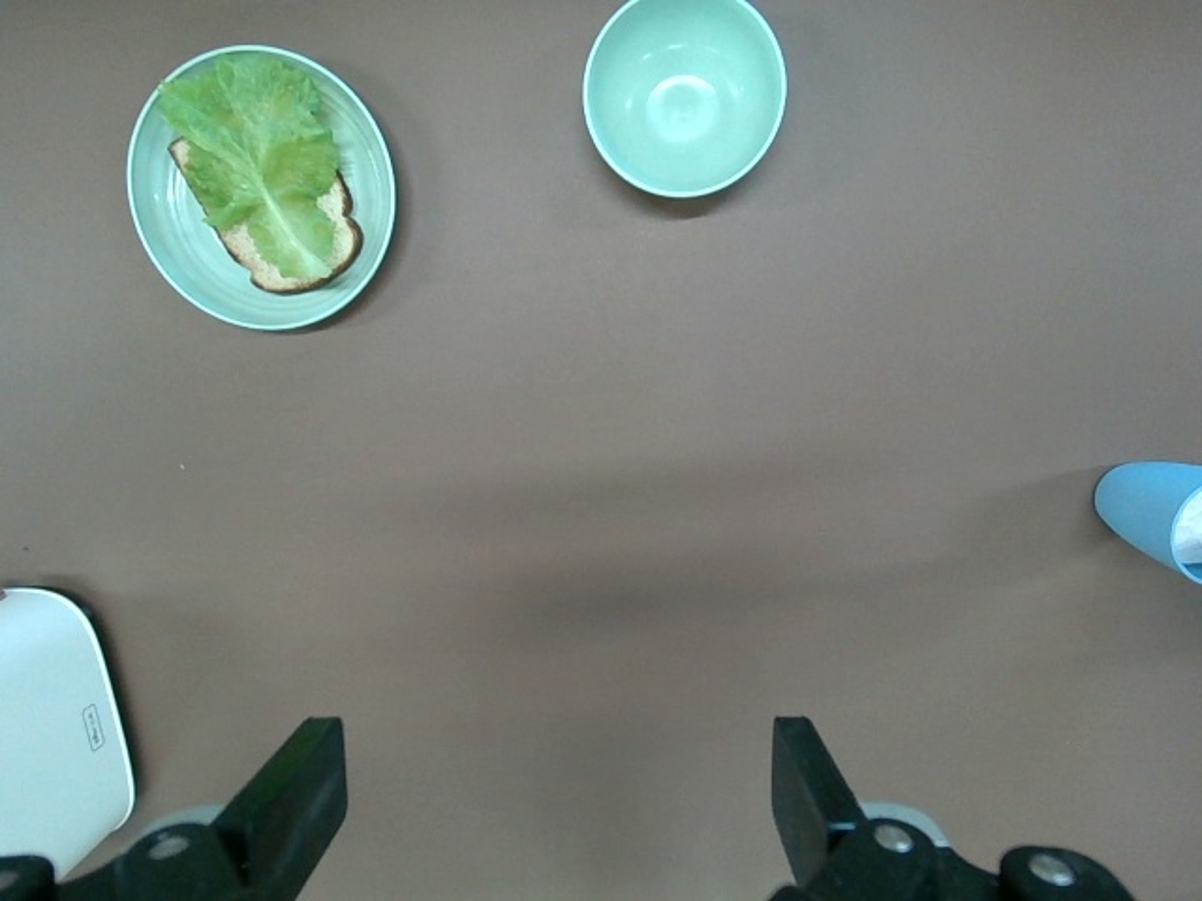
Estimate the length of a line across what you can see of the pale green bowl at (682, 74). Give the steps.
True span ≈ 13.5 cm
Edge pixels: (583, 98), (784, 98)
Span in pixels = 784 - 583 = 201 px
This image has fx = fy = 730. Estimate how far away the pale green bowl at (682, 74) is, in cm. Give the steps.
Depth = focal length · true span / span in pixels = 730 · 13.5 / 201 = 49.0 cm
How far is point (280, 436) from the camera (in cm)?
58.7
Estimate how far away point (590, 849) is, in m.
0.65
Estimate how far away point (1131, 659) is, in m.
0.60
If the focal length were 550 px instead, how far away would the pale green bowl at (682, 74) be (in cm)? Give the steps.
Depth = focal length · true span / span in pixels = 550 · 13.5 / 201 = 36.9 cm
